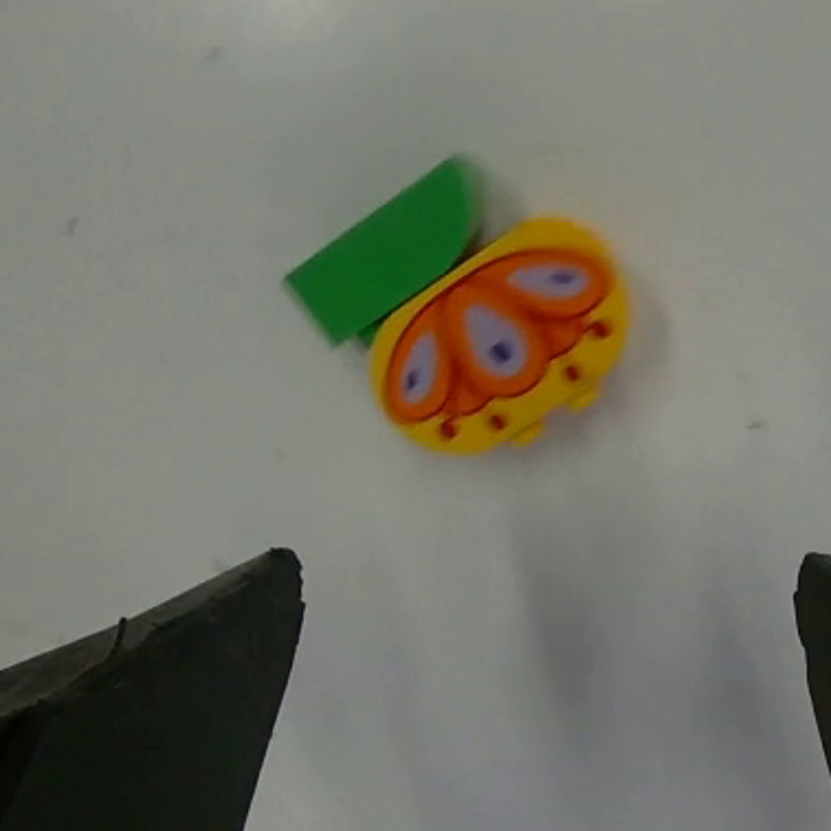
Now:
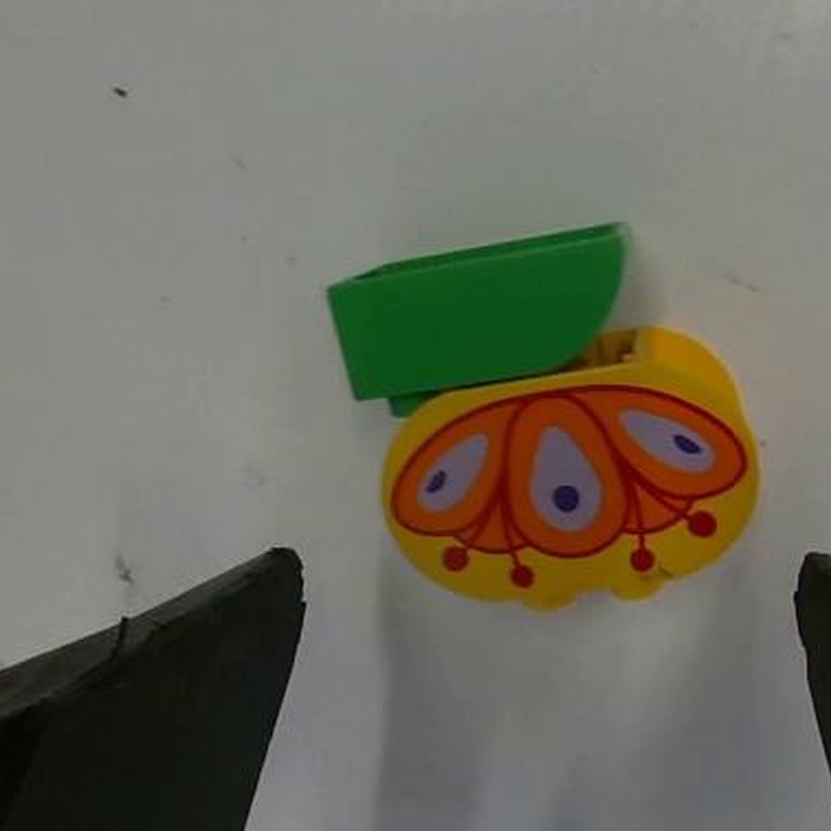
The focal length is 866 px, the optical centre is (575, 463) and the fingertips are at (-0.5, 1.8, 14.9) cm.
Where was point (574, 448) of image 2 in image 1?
[491, 313]
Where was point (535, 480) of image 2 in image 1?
[475, 348]
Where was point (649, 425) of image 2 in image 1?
[531, 275]
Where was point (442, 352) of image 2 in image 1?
[378, 286]
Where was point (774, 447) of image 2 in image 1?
[636, 256]
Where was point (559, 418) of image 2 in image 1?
[471, 298]
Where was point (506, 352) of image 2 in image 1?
[416, 269]
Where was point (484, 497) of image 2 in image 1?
[447, 376]
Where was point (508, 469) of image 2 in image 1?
[454, 349]
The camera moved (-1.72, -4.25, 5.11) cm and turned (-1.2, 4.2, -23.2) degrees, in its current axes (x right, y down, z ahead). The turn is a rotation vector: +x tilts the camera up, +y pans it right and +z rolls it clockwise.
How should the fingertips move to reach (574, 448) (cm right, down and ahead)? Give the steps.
In image 1: (491, 313)
Lens distortion: small
With the camera's turn undone = (491, 313) rotated by (1.2, -4.2, 23.2) degrees = (498, 260)
Parallax in y = 260 − 448 = -188 px
Pixels from centre = 260 − 463 = -203 px
Depth = (focal length × move down − pixels from centre × move ahead) ÷ parallax = (866 × (-4.25) − (-203) × 5.11) ÷ (-188) = (-3680.5 − (-1037.33)) ÷ (-188) = -2643.17 ÷ (-188) = 14.1 cm
Right of the camera = (x − centre x) × depth ÷ focal length = (574 − 575) × 14.1 ÷ 866 = 0.0 cm
Down from the camera = (y − centre y) × depth ÷ focal length = (448 − 463) × 14.1 ÷ 866 = -0.2 cm
Offset = (right, down, depth) − fingertips = (0.0, -0.2, 14.1) − (-0.5, 1.8, 14.9) = (0.5, -2.0, -0.8) cm
If I closed now, would that point be between the fingertips? no
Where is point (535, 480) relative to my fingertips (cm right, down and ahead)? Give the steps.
In image 1: (475, 348)
Lens distortion: small
With the camera's turn undone = (475, 348) rotated by (1.2, -4.2, 23.2) degrees = (469, 286)
Parallax in y = 286 − 480 = -194 px
Pixels from centre = 286 − 463 = -177 px
Depth = (focal length × move down − pixels from centre × move ahead) ÷ parallax = (866 × (-4.25) − (-177) × 5.11) ÷ (-194) = (-3680.5 − (-904.47)) ÷ (-194) = -2776.03 ÷ (-194) = 14.3 cm
Right of the camera = (x − centre x) × depth ÷ focal length = (535 − 575) × 14.3 ÷ 866 = -0.7 cm
Down from the camera = (y − centre y) × depth ÷ focal length = (480 − 463) × 14.3 ÷ 866 = 0.3 cm
Offset = (right, down, depth) − fingertips = (-0.7, 0.3, 14.3) − (-0.5, 1.8, 14.9) = (-0.2, -1.5, -0.6) cm
If I closed now, would that point be between the fingertips? maybe
